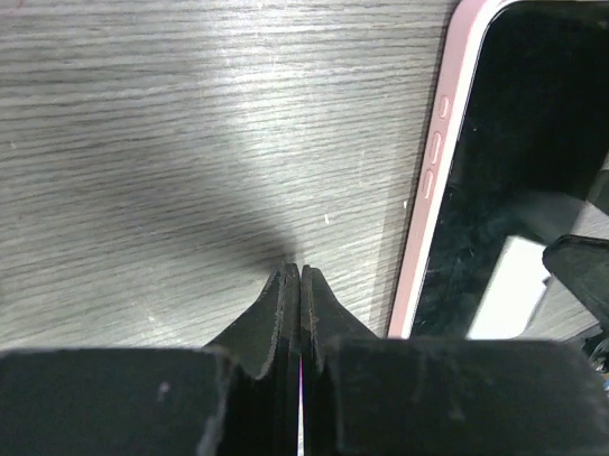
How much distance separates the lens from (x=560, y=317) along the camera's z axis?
0.312m

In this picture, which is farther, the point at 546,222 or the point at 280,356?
the point at 546,222

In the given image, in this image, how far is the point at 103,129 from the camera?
102mm

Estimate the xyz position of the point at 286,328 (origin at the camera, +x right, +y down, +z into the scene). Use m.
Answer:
(-0.004, 0.020, 0.089)

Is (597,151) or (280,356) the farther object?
(597,151)

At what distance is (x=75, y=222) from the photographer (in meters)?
0.110

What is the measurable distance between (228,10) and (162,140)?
3.5 cm

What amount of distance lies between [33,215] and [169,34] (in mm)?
54

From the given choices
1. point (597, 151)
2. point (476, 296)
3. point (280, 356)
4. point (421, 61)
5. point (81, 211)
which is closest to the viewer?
point (280, 356)

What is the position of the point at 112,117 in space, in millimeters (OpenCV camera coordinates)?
(-44, -26, 101)

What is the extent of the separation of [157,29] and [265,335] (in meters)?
0.070

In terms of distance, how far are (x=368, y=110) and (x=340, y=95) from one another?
0.012 m

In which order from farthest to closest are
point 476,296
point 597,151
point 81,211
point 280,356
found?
point 476,296 > point 597,151 > point 81,211 > point 280,356

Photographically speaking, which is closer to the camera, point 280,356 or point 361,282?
point 280,356

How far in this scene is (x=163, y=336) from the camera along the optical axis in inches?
5.65

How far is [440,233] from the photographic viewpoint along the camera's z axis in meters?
0.166

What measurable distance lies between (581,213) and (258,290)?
15.2 centimetres

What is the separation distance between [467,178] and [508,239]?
4.8 cm

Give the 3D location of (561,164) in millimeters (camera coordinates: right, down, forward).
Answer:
(101, -25, 171)

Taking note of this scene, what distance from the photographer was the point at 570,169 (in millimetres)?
175

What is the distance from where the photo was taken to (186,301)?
0.462ft

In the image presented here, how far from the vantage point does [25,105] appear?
0.092 metres

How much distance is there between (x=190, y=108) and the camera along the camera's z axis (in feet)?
0.356
